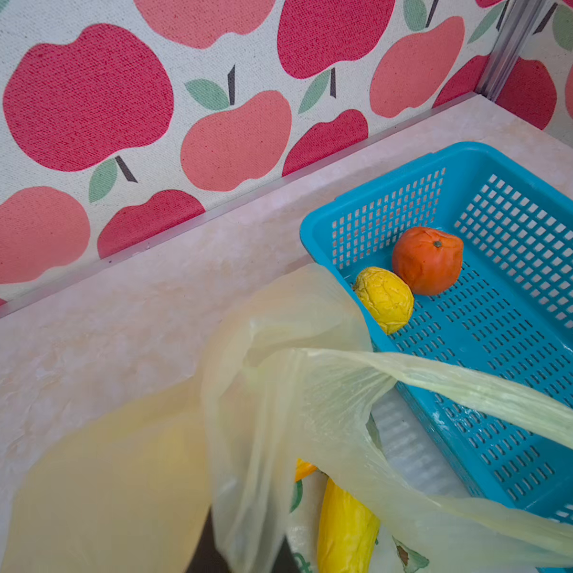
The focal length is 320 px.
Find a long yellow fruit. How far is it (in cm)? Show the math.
Position in the image: (350, 526)
Edge pixels: (319, 524), (377, 533)
Size in the image = √((377 − 319)² + (533 − 524)²) = 59 px
True size ≈ 4.7 cm
Distance from the camera = focal length × true size / size in the image = 320 × 4.7 / 59 = 25.5 cm
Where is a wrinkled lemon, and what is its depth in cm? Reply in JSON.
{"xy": [385, 295], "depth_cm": 34.1}
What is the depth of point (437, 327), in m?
0.38
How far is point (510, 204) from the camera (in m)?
0.37
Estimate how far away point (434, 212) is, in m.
0.43
